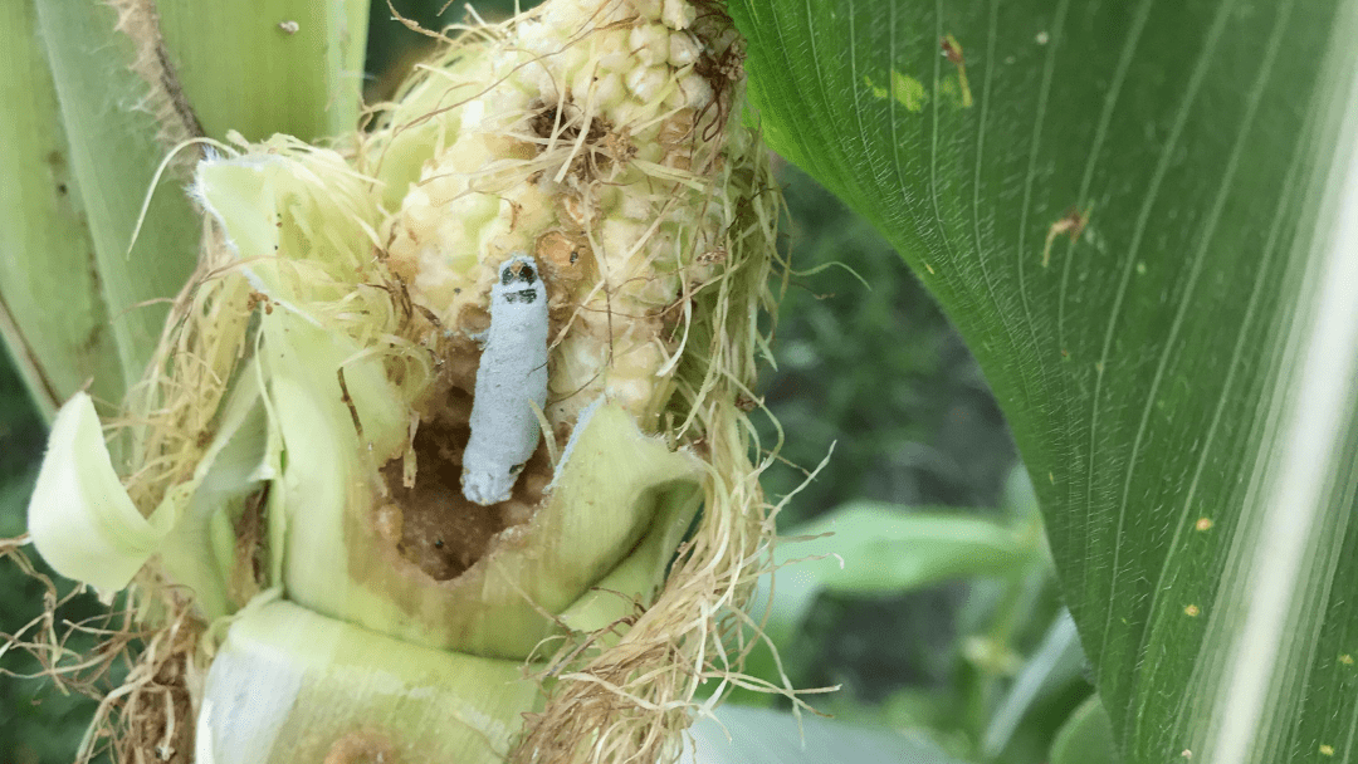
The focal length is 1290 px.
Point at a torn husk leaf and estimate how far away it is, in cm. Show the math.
Location: (88, 507)
Endpoints: (58, 410), (115, 591)
Apparent span = √((115 - 58)² + (591 - 410)²) = 190 px
Real span ≈ 2.4 cm
Depth = focal length · real span / apparent span = 1290 · 2.4 / 190 = 16.3 cm
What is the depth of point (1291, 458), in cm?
17.2
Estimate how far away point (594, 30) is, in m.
0.17
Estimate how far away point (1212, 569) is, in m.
0.18
